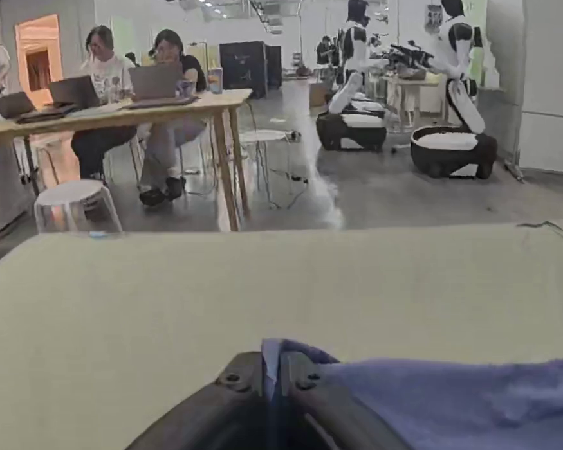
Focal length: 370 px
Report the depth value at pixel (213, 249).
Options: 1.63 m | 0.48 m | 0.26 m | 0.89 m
0.89 m
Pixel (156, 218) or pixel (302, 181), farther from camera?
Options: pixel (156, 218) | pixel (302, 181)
pixel (302, 181)
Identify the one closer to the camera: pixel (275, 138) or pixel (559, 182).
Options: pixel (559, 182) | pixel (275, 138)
pixel (275, 138)
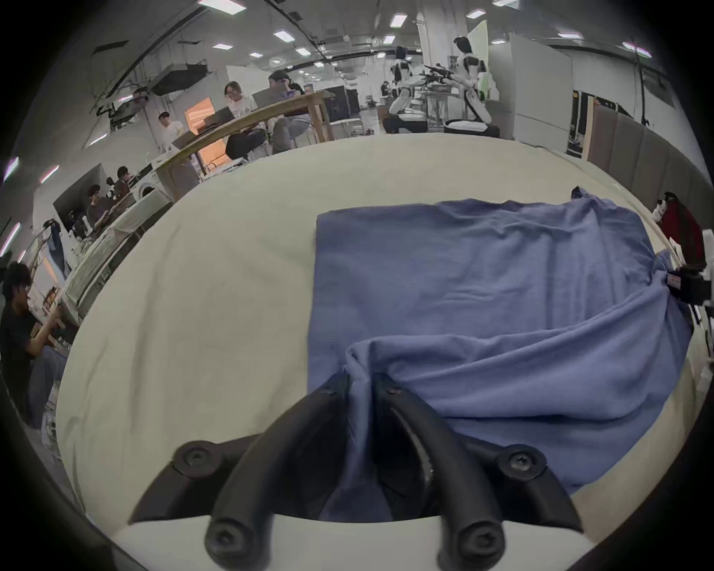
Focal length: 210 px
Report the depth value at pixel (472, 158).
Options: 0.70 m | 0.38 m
0.38 m
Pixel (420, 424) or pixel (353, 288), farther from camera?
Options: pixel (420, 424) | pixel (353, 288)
pixel (353, 288)
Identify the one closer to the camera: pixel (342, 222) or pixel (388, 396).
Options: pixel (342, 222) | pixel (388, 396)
pixel (388, 396)
